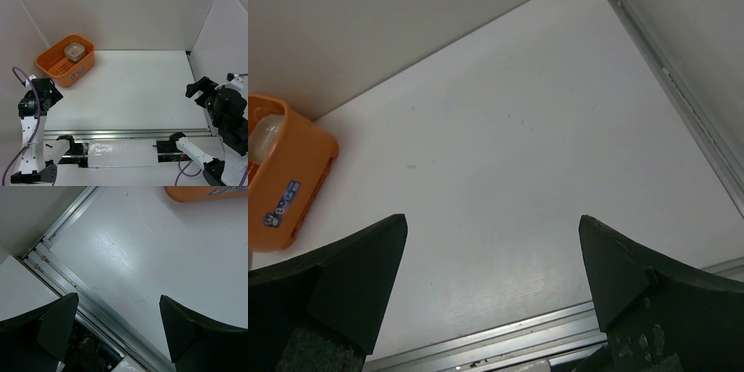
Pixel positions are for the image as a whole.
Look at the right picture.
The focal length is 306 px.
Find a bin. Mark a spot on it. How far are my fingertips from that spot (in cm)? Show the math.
Where the fingertips would meet: at (490, 223), depth: about 14.9 cm
Bin: at (283, 186), depth: about 70.8 cm
Forward = object depth - fingertip depth = 70.8 - 14.9 = 55.9 cm
Right of the fingertips: about -51.1 cm
Down from the fingertips: about -1.4 cm
Distance = sqrt(forward^2 + right^2 + down^2) = sqrt(55.9^2 + (-51.1)^2 + (-1.4)^2) = 75.7 cm
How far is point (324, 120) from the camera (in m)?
0.897
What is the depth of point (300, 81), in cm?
80.6
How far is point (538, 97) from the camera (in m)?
0.649
